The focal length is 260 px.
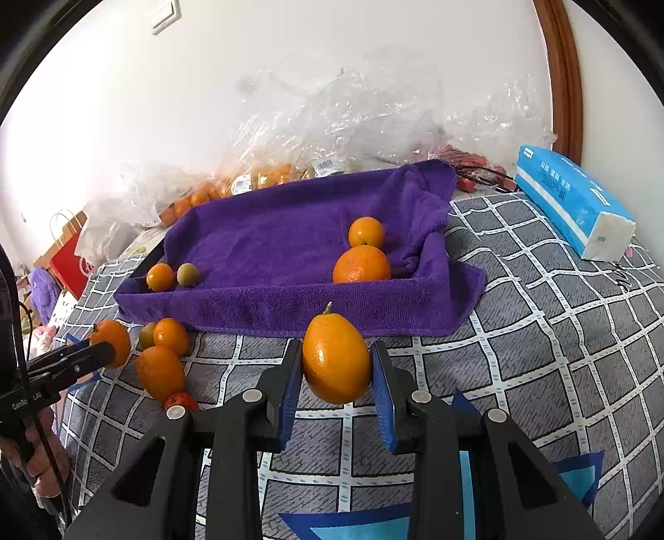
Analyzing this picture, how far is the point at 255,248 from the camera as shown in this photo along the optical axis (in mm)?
270

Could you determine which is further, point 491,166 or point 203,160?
point 203,160

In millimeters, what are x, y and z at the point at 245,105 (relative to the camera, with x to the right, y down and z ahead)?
(-154, -301, 336)

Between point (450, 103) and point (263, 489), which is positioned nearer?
point (263, 489)

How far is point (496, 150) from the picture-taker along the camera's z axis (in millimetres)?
303

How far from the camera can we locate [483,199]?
0.813 feet

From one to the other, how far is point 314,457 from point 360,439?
26mm

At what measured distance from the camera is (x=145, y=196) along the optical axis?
0.339 m

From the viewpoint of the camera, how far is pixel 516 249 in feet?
0.618

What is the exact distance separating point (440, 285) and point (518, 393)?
0.078 metres

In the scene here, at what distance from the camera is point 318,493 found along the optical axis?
92mm

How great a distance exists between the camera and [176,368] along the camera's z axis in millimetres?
145

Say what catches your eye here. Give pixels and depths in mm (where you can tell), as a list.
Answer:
- bed cover (539,332): 117 mm
- purple towel (290,315): 165 mm
- blue tissue pack (572,199)

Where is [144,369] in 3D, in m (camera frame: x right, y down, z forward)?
(-0.130, 0.058, 0.131)

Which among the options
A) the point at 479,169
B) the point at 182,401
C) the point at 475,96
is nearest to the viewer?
the point at 182,401

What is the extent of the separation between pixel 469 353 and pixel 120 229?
0.757 meters

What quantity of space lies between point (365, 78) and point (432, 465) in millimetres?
475

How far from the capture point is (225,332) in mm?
185
